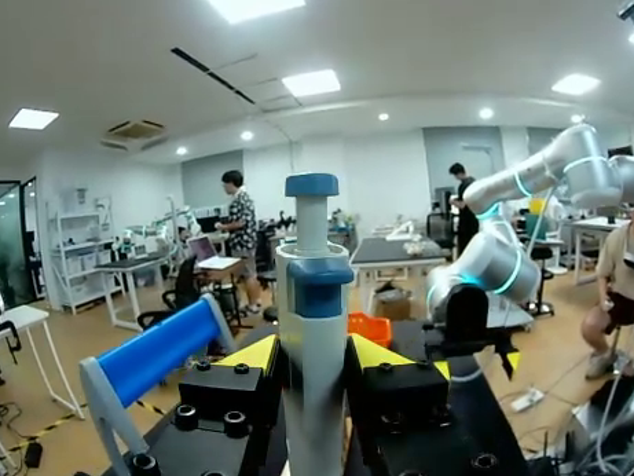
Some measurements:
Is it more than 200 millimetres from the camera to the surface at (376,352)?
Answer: no
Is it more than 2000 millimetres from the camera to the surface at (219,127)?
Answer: yes
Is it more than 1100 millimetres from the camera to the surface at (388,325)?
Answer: no
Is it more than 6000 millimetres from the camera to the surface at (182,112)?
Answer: no
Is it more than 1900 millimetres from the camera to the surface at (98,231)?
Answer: yes
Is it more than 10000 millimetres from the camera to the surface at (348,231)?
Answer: no
